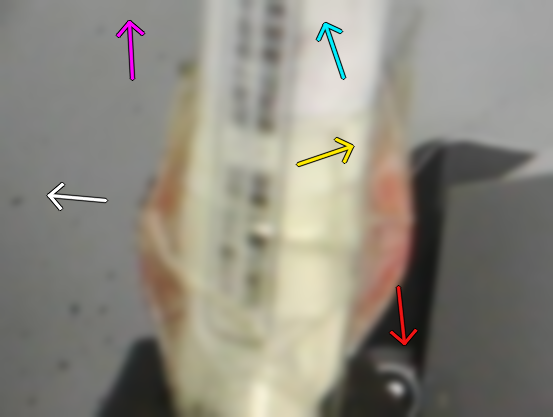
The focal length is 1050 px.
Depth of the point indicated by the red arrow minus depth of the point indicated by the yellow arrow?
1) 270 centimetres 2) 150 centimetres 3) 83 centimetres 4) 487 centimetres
3
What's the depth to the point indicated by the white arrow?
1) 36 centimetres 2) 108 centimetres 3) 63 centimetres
2
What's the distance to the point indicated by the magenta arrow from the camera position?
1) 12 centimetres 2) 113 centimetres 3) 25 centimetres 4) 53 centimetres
2
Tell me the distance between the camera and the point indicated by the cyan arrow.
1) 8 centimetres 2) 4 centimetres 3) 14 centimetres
1
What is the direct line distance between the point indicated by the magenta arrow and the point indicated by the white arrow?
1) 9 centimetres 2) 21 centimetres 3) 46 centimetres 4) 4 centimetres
2
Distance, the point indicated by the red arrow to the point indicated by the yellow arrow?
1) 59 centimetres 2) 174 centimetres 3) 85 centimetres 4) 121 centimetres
3
